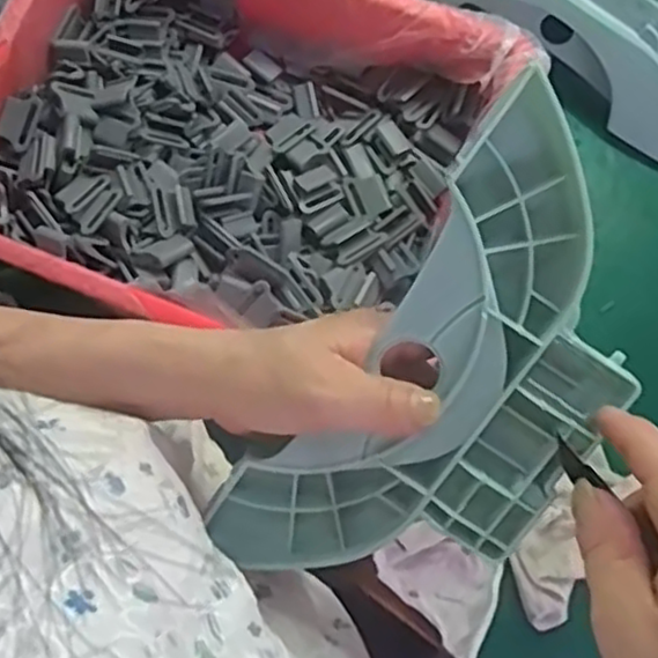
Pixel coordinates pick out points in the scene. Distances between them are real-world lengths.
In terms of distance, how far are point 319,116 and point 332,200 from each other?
0.068 metres

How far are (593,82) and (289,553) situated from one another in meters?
0.407

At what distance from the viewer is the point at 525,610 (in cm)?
53.3

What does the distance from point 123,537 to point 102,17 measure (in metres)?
0.407

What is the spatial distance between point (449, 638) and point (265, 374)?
30.5cm

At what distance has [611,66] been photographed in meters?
0.543

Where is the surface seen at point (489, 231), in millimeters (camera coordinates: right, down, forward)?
(66, -41, 318)

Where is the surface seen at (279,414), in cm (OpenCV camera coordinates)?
(-2.1, 3.3, 32.2)

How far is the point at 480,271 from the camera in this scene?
12.37 inches

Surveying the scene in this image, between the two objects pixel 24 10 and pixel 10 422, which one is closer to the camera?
pixel 10 422

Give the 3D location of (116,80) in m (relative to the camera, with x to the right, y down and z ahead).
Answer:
(-0.155, -0.182, 0.530)

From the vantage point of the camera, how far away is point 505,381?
32.9 cm

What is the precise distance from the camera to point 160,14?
0.550 metres

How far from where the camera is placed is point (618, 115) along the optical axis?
0.565 meters

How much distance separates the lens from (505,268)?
1.078ft

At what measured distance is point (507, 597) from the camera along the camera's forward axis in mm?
541

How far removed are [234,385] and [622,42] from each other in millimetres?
388

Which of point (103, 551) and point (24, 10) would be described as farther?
point (24, 10)

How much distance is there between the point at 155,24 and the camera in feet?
1.787

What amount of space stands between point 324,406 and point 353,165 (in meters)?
0.284
